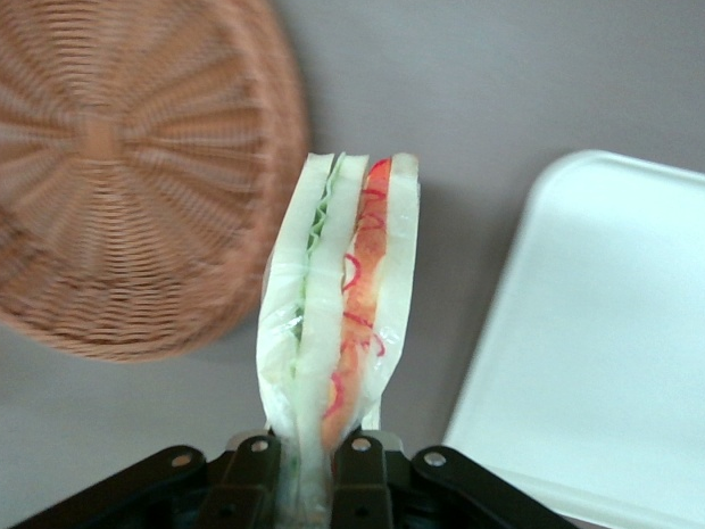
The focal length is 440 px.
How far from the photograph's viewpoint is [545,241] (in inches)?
11.29

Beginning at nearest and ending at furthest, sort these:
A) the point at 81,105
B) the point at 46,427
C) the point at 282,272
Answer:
the point at 282,272 → the point at 81,105 → the point at 46,427

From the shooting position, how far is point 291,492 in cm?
11.6

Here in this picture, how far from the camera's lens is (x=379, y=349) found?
0.132 m

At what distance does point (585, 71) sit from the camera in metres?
0.253

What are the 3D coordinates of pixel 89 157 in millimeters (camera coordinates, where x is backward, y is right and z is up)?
(-300, -179, 72)

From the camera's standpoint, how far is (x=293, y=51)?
27.2 cm

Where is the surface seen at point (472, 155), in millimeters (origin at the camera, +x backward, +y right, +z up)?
(-276, 75, 68)

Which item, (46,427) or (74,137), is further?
(46,427)

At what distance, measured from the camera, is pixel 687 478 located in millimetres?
324

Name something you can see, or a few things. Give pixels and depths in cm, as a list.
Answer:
- triangular white-bread sandwich [339,321]: 13.5 cm

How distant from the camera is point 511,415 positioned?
1.086 feet

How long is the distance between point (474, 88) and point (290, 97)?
0.371 ft

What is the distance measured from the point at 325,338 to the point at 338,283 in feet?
0.062

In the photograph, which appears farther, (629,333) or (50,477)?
(50,477)

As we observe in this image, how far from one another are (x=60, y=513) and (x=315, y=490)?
0.184 feet

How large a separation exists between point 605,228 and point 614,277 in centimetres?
3.5

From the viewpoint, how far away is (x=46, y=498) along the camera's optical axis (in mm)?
438
